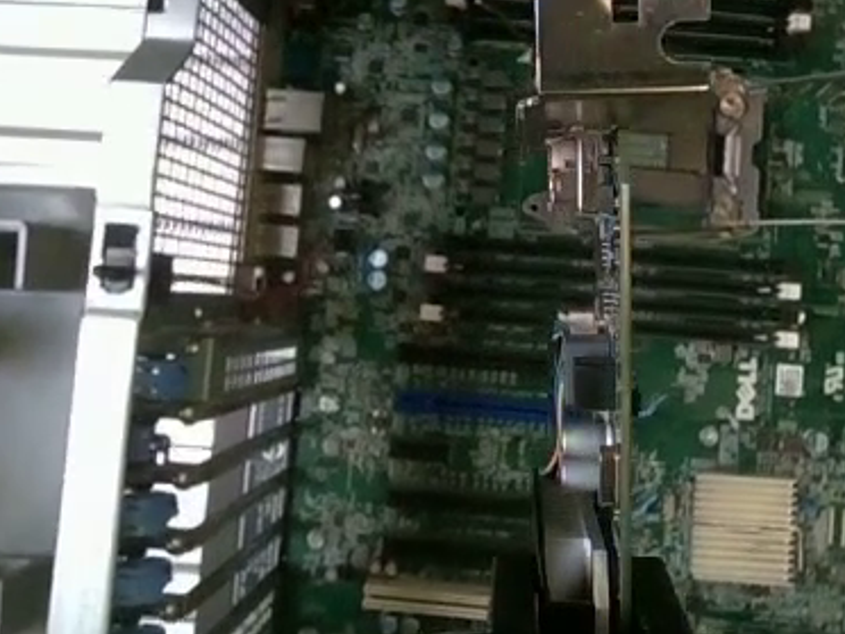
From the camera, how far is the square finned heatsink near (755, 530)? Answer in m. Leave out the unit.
0.376
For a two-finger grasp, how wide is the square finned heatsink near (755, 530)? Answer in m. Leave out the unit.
0.045
